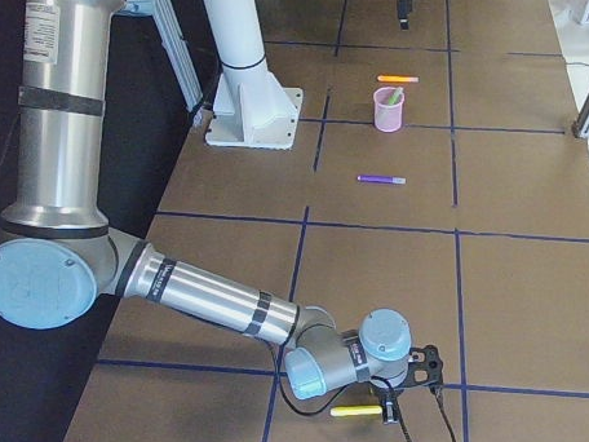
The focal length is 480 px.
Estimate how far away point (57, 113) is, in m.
0.549
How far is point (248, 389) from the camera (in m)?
1.005
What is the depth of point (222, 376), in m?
1.020
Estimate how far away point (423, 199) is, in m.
1.302
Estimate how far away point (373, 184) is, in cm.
133.3
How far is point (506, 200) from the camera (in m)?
1.302
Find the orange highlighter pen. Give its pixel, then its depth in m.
(382, 78), 1.603 m
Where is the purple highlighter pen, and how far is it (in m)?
(394, 180), 1.338 m
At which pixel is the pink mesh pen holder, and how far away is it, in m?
(389, 119), 1.439 m
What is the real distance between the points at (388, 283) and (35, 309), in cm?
73.3
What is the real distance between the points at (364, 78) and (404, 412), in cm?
110.1
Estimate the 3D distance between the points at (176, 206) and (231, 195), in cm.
14.7
